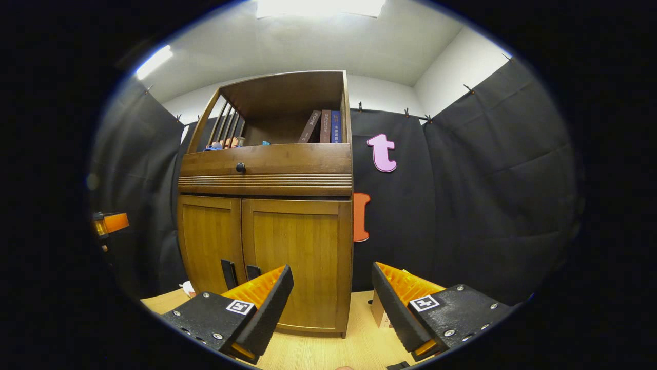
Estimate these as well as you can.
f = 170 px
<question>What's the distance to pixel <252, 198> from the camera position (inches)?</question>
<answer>The camera is 14.9 in from pixel <252, 198>.</answer>
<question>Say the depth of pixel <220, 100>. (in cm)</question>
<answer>Depth: 119.7 cm.</answer>
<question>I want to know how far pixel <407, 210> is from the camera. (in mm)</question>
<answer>That's 914 mm.</answer>
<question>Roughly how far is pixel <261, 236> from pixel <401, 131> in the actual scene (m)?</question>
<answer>Close to 1.129 m.</answer>
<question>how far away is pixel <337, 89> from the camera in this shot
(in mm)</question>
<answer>Approximately 619 mm.</answer>
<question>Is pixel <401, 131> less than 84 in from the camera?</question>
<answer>yep</answer>
